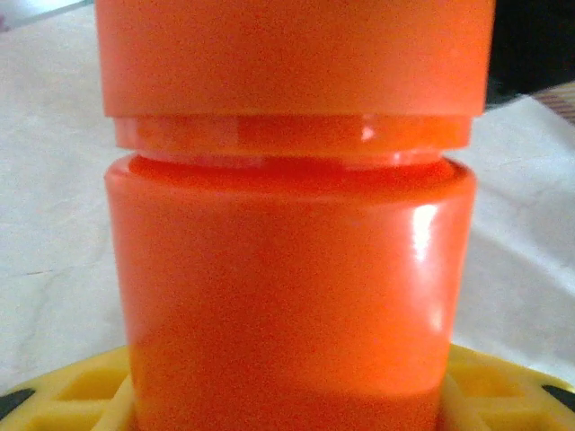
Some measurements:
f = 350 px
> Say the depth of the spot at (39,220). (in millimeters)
281 millimeters
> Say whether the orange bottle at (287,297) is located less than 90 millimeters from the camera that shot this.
yes
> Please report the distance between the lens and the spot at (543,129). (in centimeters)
46.4 centimeters
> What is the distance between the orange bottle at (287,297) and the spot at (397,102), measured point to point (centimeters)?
3.0 centimeters
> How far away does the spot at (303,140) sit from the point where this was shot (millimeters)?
47 millimeters
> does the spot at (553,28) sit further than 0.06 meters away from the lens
yes
